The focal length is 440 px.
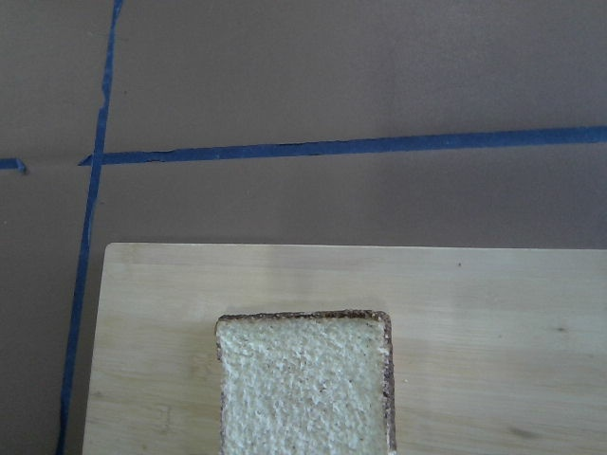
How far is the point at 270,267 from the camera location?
29.6 centimetres

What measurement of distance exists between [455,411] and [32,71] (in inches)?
17.76

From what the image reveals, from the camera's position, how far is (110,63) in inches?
15.05

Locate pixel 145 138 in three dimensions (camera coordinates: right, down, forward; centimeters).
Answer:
(-12.9, -7.1, 35.7)

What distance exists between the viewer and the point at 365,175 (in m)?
0.30

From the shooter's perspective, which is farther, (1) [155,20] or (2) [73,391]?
(1) [155,20]

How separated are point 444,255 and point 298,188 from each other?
0.358 ft

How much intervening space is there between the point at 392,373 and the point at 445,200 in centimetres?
11.2

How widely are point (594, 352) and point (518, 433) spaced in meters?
0.06

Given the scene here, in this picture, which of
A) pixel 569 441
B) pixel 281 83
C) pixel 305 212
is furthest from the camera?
pixel 281 83

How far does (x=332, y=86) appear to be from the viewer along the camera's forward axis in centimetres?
31.7

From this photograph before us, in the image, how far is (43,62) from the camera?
0.41 meters

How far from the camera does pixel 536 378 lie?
23.9 cm

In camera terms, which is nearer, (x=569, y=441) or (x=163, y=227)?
(x=569, y=441)

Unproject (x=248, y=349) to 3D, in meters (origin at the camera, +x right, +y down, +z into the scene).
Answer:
(-0.036, 0.079, 0.281)

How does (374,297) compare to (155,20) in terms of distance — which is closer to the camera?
(374,297)

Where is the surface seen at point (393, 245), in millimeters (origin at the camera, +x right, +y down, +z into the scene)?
(57, 12, 283)

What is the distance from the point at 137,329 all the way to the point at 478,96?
11.20 inches

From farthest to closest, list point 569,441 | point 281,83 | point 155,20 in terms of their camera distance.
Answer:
point 155,20
point 281,83
point 569,441

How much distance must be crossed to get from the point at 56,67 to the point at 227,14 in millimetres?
172

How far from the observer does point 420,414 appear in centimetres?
25.1

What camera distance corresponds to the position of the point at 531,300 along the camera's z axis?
247 millimetres

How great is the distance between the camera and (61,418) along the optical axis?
1.096ft
